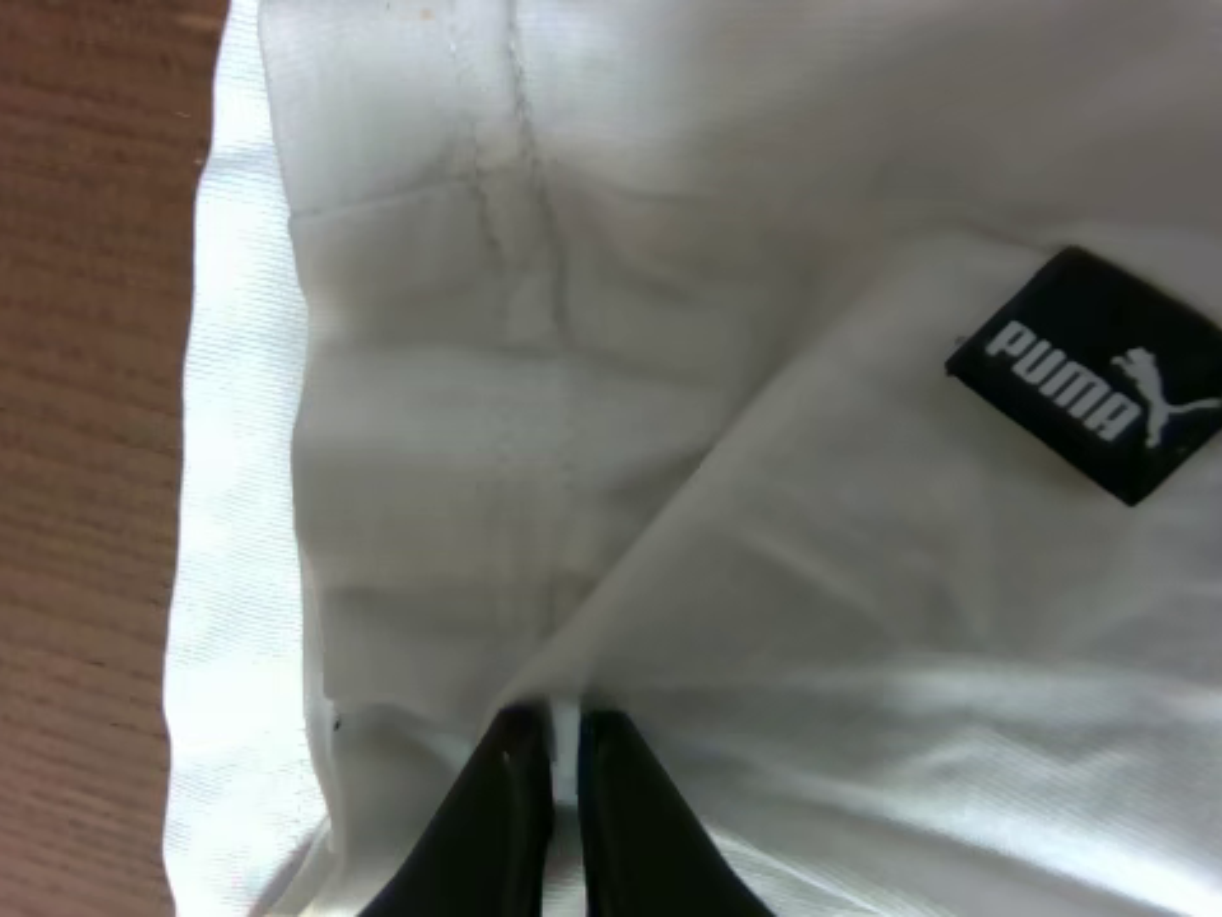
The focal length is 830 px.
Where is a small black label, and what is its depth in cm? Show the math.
Pixel: (1098, 360)
Edge pixels: (1013, 298), (1205, 441)
Size in pixels = sqrt((1205 - 1013)^2 + (441 - 298)^2) = 239 px
Real size ≈ 2.3 cm
Depth = focal length * real size / size in pixels = 830 * 2.3 / 239 = 8.0 cm
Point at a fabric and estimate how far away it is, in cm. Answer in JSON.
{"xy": [673, 215], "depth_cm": 8.1}
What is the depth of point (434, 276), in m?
0.085
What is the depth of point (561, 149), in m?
0.081
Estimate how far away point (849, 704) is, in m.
0.090
